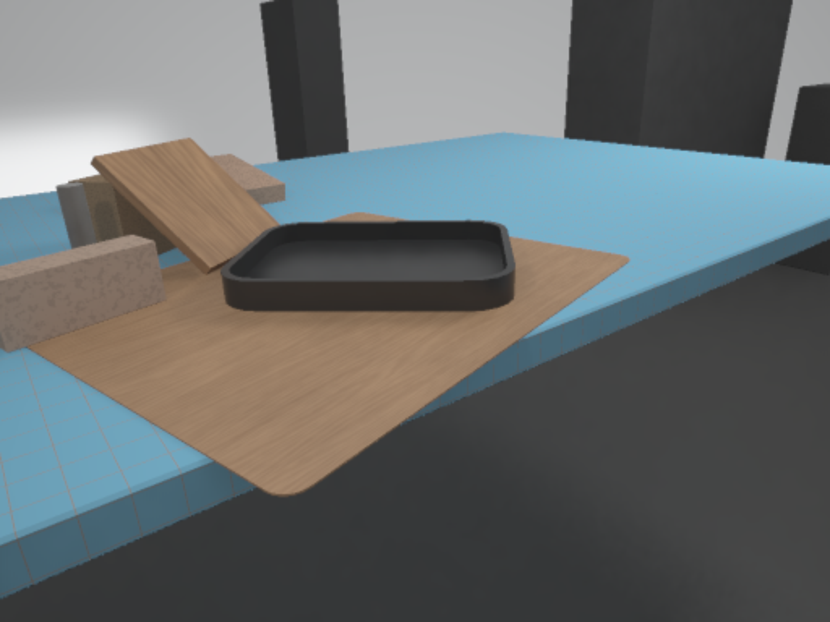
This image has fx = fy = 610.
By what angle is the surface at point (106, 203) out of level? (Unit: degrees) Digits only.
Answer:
90
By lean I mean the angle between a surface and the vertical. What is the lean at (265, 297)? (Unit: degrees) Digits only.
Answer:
0
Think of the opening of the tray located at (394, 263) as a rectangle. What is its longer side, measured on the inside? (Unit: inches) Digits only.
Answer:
9
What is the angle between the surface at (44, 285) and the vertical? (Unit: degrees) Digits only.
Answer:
0
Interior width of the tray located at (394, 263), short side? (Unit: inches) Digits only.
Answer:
6
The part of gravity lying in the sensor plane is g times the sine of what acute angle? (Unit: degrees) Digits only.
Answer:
67
